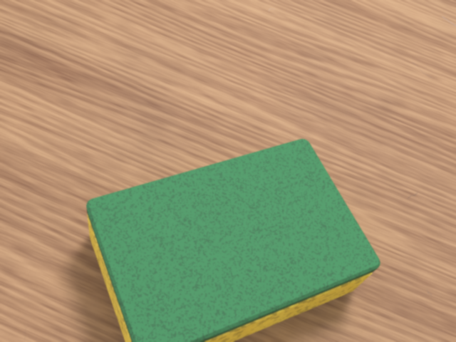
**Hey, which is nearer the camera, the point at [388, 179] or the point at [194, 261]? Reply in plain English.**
Between the point at [388, 179] and the point at [194, 261], the lens is nearest to the point at [194, 261].

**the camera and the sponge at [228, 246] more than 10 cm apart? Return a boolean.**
true

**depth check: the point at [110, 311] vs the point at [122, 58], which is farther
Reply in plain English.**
Ranking the point at [110, 311] and the point at [122, 58] by depth, the farther comes out as the point at [122, 58].

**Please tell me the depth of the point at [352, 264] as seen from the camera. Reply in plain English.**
The point at [352, 264] appears at a camera distance of 20.6 cm.

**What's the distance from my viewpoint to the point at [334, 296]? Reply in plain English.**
The point at [334, 296] has a depth from the camera of 22.3 cm.

